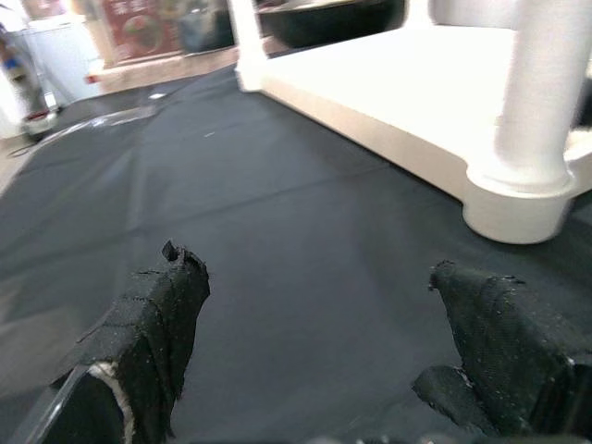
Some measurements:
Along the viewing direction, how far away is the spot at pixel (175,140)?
~441 mm
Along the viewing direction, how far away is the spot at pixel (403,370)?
~157 mm
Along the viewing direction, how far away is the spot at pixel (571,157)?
~219 mm
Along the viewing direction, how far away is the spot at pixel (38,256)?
~271 mm
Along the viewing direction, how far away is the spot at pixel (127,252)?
~261 mm
